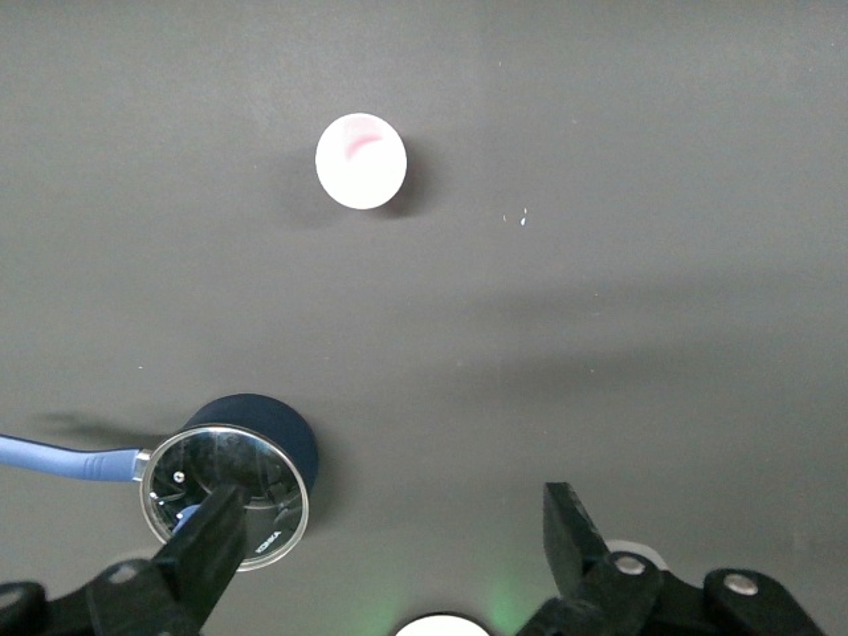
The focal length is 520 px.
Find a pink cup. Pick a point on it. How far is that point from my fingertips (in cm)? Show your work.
Where the fingertips would meet: pixel (395, 517), depth: about 16.4 cm
Pink cup: pixel (362, 162), depth: about 48.1 cm
Forward = object depth - fingertip depth = 48.1 - 16.4 = 31.7 cm
Right of the fingertips: about -5.1 cm
Down from the fingertips: about -21.4 cm
Distance = sqrt(forward^2 + right^2 + down^2) = sqrt(31.7^2 + (-5.1)^2 + (-21.4)^2) = 38.6 cm
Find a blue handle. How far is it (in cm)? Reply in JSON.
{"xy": [66, 463], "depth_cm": 49.4}
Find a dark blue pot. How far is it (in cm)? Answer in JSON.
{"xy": [273, 420], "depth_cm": 54.2}
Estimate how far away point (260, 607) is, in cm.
66.1
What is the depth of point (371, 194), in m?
0.445
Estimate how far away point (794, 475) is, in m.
0.598
